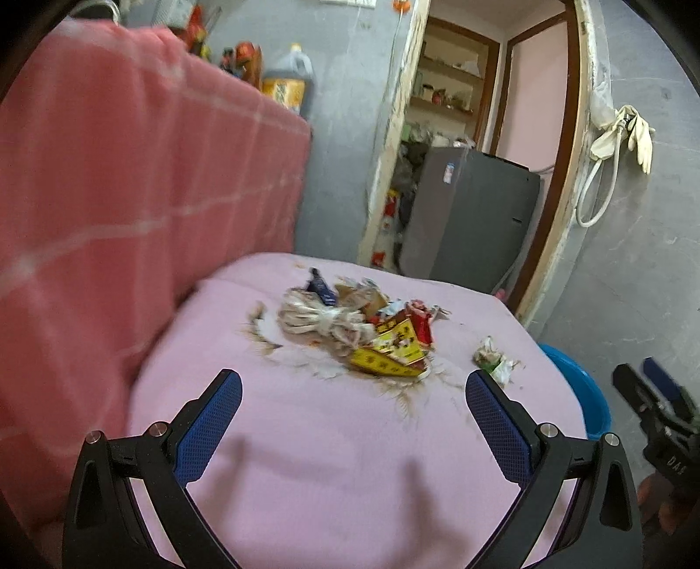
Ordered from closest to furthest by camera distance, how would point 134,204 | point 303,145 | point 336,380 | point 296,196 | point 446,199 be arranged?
point 134,204 → point 336,380 → point 303,145 → point 296,196 → point 446,199

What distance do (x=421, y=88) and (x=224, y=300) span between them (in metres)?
2.13

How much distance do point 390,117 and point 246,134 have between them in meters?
0.55

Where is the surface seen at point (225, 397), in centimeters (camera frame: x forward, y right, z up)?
(9.4, -5.1, -4.1)

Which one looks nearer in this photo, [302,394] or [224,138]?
[302,394]

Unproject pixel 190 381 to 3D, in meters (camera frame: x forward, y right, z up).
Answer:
(0.166, -0.120, -0.064)

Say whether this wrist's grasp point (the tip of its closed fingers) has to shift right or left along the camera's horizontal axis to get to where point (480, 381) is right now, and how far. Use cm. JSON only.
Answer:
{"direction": "right", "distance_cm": 5.4}

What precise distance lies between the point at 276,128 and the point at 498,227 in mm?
1159

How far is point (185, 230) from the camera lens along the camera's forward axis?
22.4cm

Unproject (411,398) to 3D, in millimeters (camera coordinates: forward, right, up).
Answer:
(196, 47, -81)

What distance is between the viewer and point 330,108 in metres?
0.62

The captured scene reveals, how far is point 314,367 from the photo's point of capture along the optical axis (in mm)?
212

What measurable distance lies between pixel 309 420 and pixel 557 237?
1.08 meters

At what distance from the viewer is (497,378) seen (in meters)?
0.22

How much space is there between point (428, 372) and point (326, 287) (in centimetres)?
12.2

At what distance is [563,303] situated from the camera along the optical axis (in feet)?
2.79

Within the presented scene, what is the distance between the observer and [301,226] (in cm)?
78.7

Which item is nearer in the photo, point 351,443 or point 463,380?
point 351,443

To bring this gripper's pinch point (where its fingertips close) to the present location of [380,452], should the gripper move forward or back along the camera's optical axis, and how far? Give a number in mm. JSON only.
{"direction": "forward", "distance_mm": 24}

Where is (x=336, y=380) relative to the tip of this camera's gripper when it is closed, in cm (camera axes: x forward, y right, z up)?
(7.2, -1.1, -3.2)

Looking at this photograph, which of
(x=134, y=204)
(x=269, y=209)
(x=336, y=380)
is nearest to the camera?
(x=134, y=204)

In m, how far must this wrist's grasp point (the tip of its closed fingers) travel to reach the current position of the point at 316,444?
0.07

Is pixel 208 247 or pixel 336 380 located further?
pixel 208 247

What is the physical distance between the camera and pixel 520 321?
3.226 feet

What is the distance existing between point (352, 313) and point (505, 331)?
0.777 feet

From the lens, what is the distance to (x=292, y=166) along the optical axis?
51.5 centimetres

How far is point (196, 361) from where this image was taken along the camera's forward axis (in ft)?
0.60
